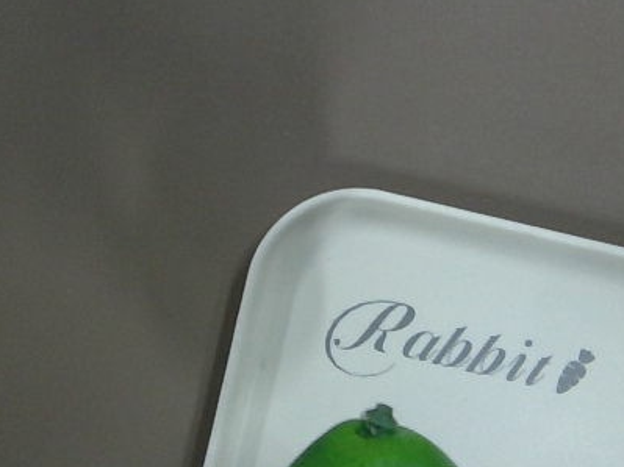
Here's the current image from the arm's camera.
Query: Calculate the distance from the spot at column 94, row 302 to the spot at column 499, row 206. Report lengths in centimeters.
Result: I get 14 centimeters.
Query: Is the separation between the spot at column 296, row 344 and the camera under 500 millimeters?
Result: yes
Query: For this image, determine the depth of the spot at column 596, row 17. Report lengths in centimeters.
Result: 23 centimeters or so.
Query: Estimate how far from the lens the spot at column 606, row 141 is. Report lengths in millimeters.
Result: The camera is 236 millimeters from the spot at column 606, row 141.
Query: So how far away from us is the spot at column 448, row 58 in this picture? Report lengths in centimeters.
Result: About 23 centimeters.
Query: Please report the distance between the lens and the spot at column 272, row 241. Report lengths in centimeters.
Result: About 23 centimeters.
